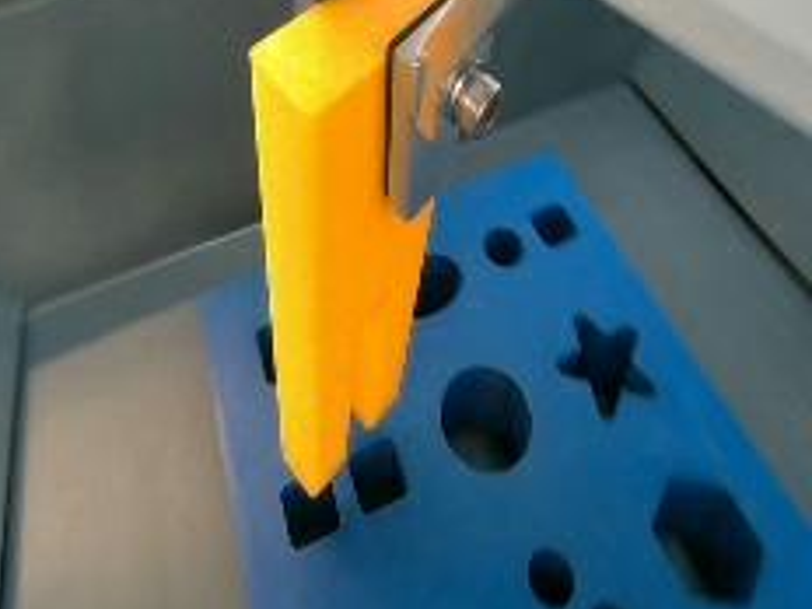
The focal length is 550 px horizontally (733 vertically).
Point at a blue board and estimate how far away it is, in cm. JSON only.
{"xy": [554, 498], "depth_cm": 24.0}
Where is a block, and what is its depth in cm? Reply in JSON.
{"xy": [344, 267], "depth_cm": 15.2}
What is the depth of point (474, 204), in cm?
32.9
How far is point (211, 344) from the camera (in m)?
0.292
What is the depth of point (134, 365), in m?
0.346
